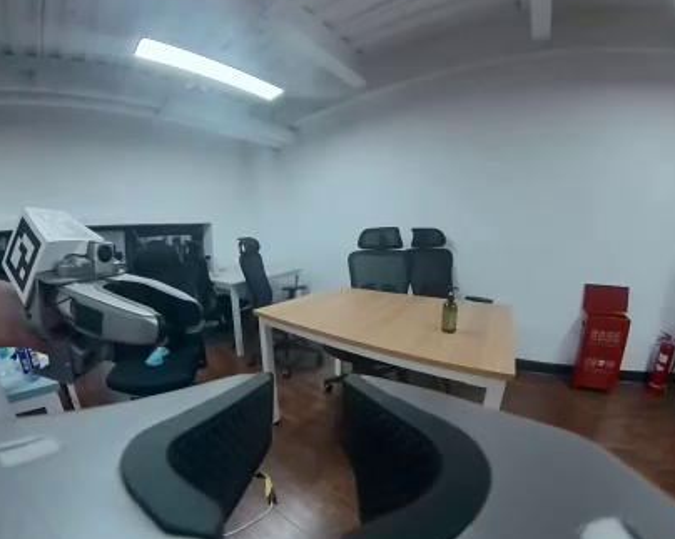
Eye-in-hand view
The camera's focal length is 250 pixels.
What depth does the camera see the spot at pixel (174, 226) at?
about 2.00 m
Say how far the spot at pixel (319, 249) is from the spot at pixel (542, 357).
about 1.91 m
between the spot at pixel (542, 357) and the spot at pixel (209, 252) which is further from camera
the spot at pixel (209, 252)
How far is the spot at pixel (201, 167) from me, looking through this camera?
about 2.16 m
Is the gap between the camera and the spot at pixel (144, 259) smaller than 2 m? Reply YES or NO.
YES
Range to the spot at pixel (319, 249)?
about 2.30 m
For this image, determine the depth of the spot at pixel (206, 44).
about 1.21 m
